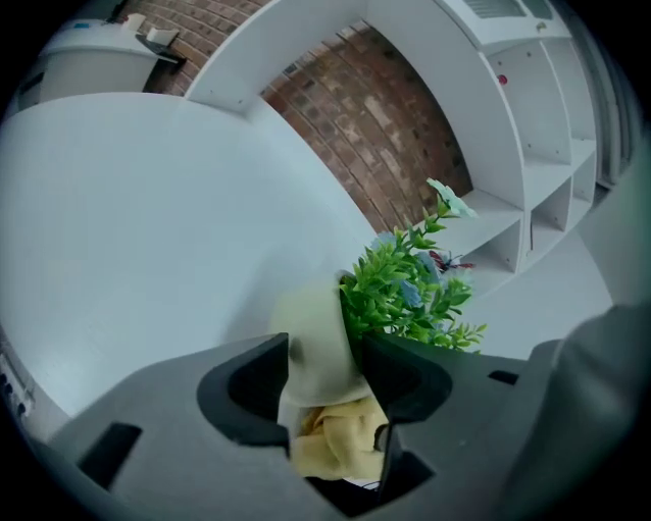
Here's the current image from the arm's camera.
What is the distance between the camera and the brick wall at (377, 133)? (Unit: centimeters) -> 42.6 cm
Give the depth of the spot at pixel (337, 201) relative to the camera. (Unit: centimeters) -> 51.3 cm
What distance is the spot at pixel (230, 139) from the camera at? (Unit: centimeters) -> 24.7 cm
